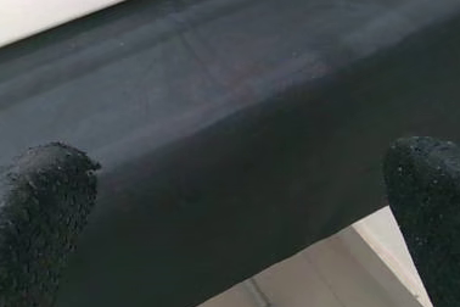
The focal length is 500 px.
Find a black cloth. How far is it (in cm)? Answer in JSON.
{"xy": [239, 98], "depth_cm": 18.5}
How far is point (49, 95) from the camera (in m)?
0.20
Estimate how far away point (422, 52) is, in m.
0.20
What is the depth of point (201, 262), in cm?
20.1
